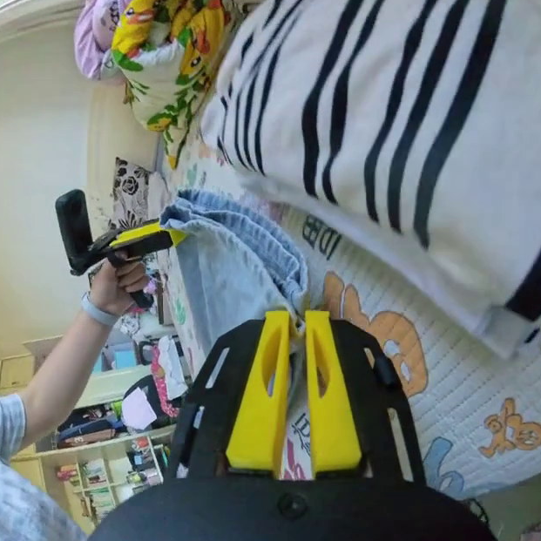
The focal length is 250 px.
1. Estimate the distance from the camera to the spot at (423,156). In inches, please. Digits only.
2.9
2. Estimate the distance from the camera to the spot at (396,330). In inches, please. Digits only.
7.4
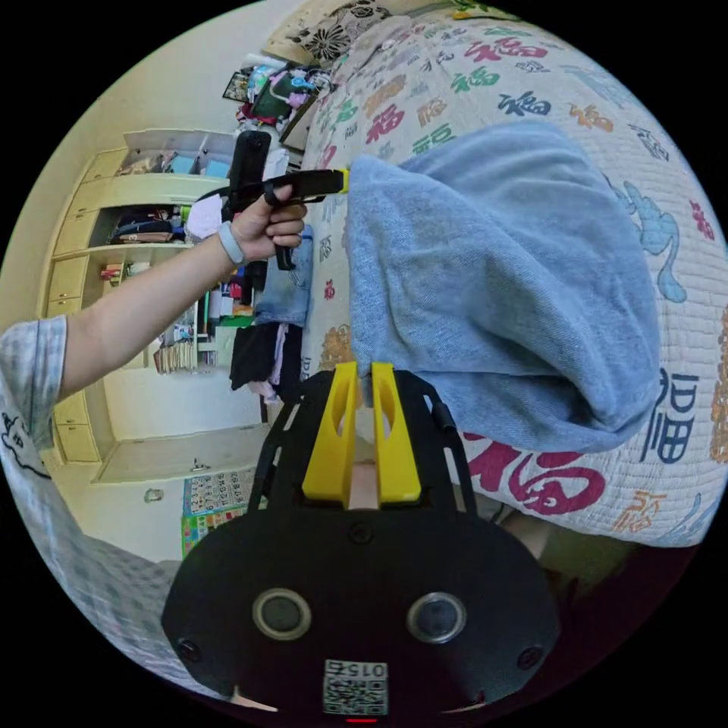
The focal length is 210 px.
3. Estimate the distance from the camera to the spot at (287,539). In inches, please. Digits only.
1.7
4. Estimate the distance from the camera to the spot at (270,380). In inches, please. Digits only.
23.0
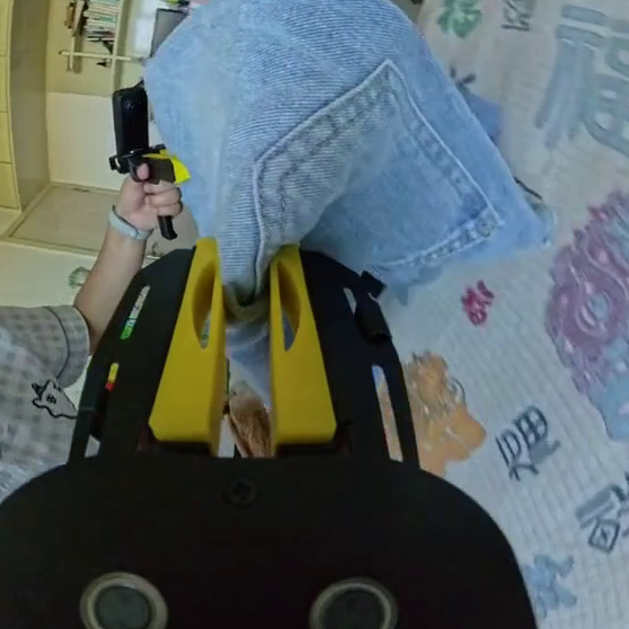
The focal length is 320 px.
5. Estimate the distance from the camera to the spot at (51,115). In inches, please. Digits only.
68.0
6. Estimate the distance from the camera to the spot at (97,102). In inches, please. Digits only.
69.8
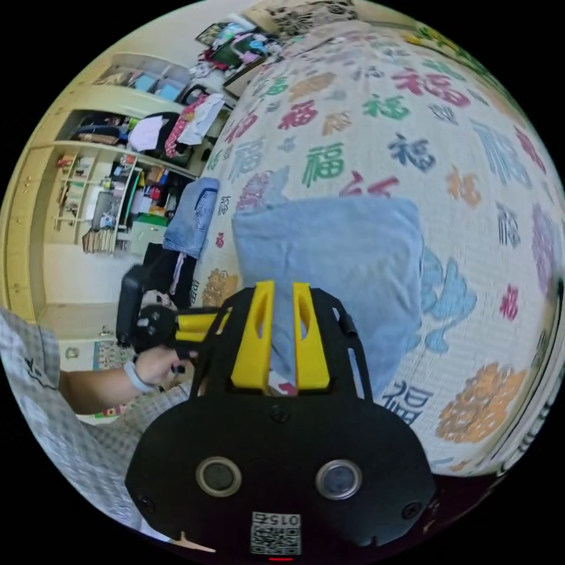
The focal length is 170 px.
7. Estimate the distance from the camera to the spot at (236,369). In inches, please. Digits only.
2.5
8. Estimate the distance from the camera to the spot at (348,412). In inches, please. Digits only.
1.7
